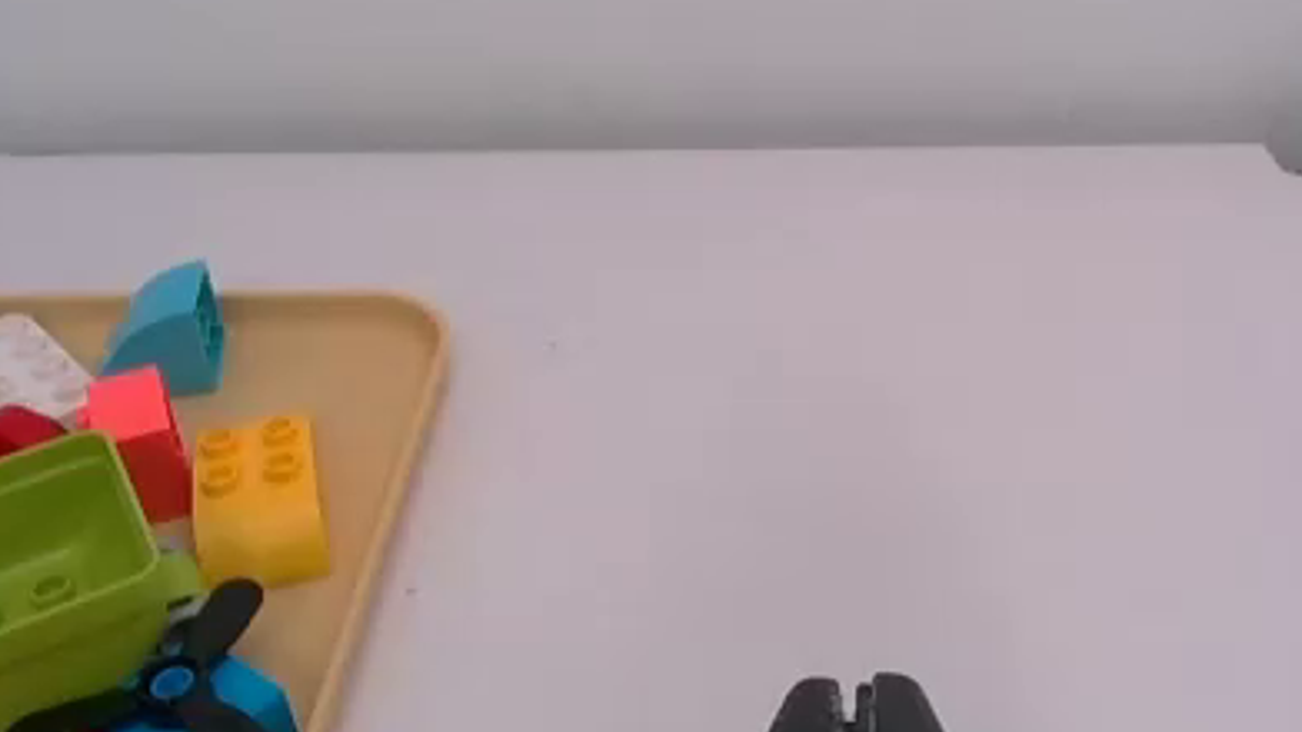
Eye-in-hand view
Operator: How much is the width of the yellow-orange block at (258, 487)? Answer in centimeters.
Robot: about 3.2 centimeters
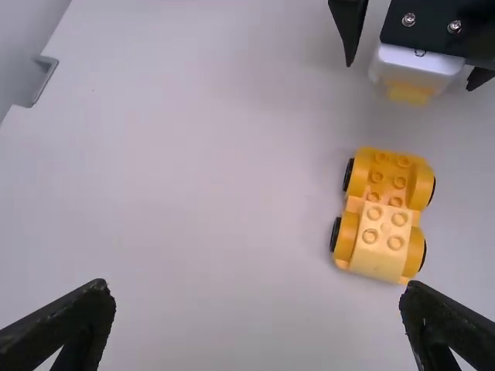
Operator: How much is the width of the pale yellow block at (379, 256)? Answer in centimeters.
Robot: about 3.2 centimeters
